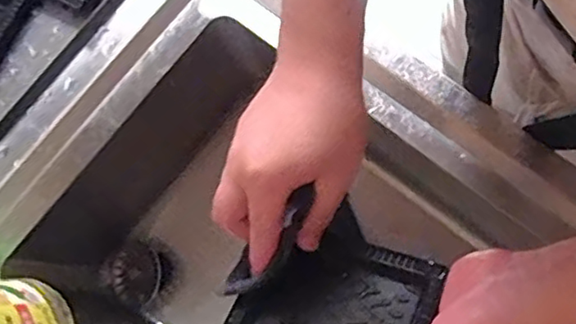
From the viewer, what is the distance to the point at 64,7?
64.8 centimetres

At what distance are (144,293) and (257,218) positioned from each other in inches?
16.41

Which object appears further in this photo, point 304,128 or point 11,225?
point 11,225

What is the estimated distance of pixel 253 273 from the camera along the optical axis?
1.425 ft

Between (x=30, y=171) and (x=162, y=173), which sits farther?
(x=162, y=173)

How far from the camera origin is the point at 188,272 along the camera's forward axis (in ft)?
2.595

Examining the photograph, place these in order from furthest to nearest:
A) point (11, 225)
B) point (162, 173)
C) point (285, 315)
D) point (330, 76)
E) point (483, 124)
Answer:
point (162, 173), point (11, 225), point (483, 124), point (285, 315), point (330, 76)

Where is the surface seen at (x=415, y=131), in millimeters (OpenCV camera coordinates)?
(120, -28, 567)

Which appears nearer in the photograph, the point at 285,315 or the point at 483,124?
the point at 285,315

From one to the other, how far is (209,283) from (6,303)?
298mm

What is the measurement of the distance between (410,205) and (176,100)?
0.999 feet

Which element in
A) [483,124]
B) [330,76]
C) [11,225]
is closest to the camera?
[330,76]

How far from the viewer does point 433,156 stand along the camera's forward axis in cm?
56.6

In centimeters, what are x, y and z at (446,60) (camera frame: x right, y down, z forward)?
(20.0, -12.8, 75.9)

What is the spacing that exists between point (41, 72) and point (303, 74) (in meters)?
0.356

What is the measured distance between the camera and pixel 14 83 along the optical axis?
25.36 inches

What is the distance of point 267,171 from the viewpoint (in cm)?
39.1

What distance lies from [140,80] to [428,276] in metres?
0.363

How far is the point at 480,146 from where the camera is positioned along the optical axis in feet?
2.347

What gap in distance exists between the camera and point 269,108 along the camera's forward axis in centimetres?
40.5

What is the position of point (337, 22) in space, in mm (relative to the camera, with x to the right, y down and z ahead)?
(32, -85, 380)

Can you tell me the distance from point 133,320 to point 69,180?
22.5 centimetres

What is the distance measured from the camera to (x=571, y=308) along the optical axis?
321 mm
